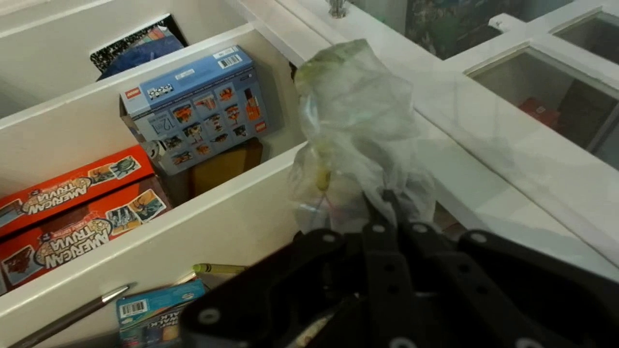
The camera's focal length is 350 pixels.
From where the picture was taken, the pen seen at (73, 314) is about 34 cm away.
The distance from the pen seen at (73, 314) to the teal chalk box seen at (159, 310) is 8 cm.
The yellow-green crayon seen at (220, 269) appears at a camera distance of 42 cm.
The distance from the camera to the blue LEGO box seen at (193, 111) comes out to 53 cm.
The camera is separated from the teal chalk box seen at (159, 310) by 37 cm.
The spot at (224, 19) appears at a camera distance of 80 cm.
